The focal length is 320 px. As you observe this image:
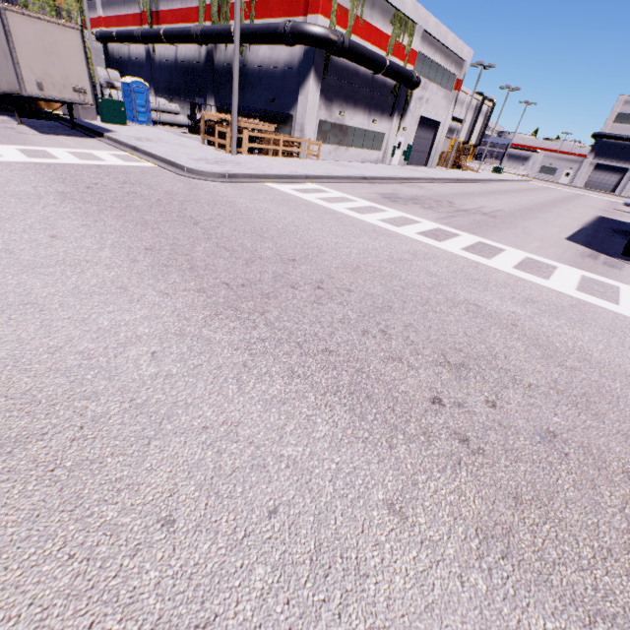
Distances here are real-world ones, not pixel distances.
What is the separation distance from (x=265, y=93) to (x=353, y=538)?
27429mm

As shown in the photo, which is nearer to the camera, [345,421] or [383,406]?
[345,421]

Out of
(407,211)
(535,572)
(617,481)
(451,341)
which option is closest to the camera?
(535,572)

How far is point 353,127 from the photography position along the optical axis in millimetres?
24984

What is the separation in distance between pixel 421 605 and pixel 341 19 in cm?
2688

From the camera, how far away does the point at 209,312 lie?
4141 mm

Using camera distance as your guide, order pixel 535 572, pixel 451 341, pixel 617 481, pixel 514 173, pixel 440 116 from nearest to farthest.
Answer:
pixel 535 572 → pixel 617 481 → pixel 451 341 → pixel 440 116 → pixel 514 173

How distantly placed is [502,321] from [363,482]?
418 centimetres

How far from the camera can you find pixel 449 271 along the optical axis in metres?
7.10

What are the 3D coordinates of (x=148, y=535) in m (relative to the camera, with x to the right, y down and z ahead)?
(-1.03, 1.36, 1.94)

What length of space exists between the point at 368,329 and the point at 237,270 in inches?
97.6

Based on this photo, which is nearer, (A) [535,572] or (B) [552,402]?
(A) [535,572]

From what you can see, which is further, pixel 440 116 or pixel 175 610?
pixel 440 116

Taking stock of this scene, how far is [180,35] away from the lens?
2500cm

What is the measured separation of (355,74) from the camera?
22.5 m

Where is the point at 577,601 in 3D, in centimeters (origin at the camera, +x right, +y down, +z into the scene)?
(167, 183, 201)

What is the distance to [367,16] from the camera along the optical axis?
2098cm

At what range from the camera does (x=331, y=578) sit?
6.26ft

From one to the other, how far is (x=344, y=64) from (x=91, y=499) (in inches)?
1053

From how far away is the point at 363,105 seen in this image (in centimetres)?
2452

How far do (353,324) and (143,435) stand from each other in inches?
113

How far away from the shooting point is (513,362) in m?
4.29

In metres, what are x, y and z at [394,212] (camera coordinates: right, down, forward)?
(2.98, -3.87, 11.86)
